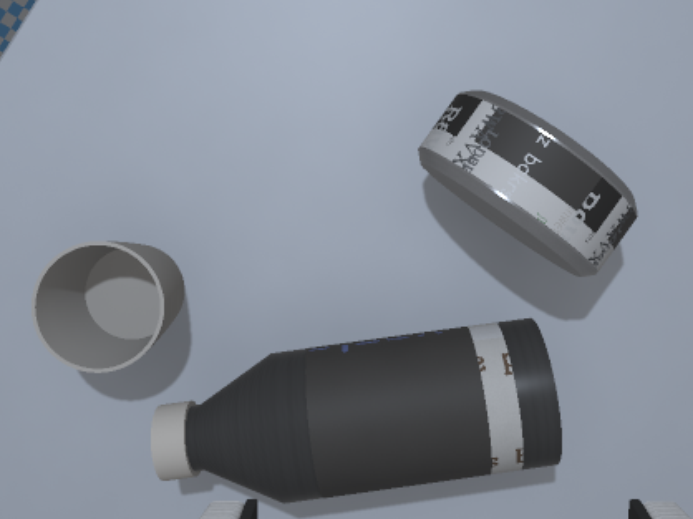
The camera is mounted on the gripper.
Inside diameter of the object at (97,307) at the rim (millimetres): 47
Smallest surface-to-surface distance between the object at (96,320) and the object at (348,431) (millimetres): 23
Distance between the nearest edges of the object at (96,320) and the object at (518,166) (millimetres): 111
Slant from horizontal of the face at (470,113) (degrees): 57
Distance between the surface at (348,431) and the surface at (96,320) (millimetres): 127
